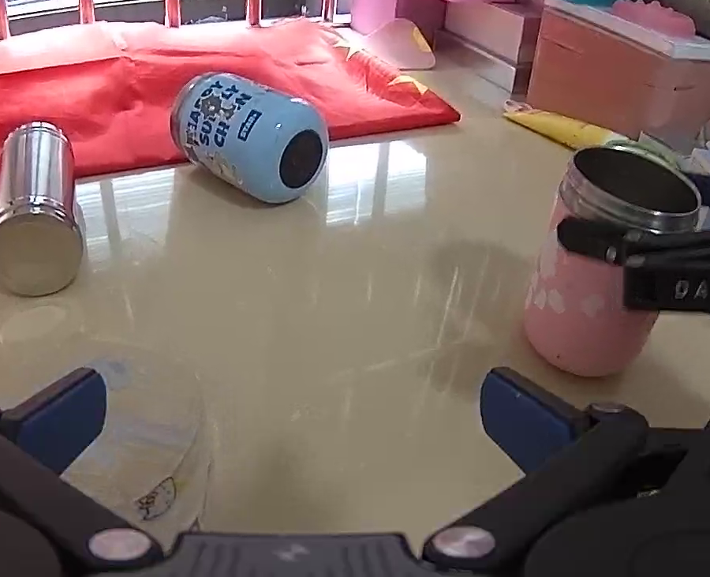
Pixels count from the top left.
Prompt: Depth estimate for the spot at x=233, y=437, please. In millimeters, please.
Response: Roughly 283 millimeters from the viewpoint.

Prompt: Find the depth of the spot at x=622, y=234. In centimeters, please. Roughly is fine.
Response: Around 25 centimeters.

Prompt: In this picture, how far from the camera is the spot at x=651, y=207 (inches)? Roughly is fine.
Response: 11 inches or so.

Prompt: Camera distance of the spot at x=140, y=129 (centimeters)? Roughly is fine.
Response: Maybe 53 centimeters.

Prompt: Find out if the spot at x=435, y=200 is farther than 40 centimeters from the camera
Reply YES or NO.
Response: YES.

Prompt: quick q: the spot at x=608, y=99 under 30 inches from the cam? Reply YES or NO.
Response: YES.

